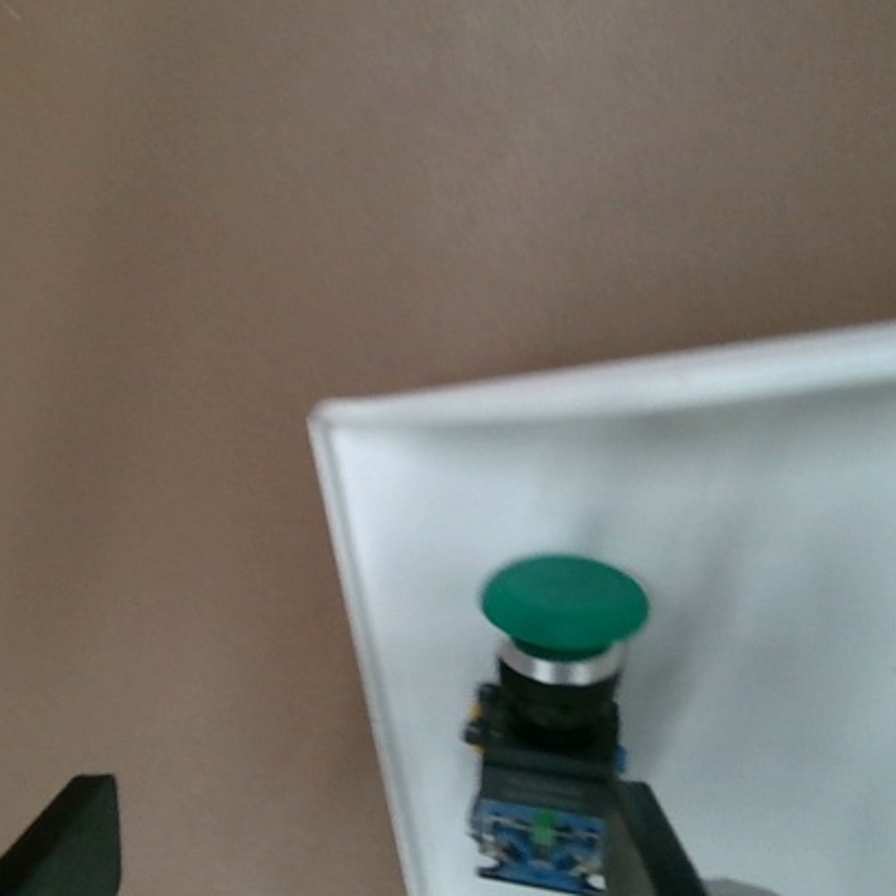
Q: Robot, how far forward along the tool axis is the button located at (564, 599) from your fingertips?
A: 4.2 cm.
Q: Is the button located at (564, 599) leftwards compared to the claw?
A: No.
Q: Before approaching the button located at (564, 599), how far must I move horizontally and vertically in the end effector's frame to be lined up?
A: Right 4.4 cm, up 3.0 cm.
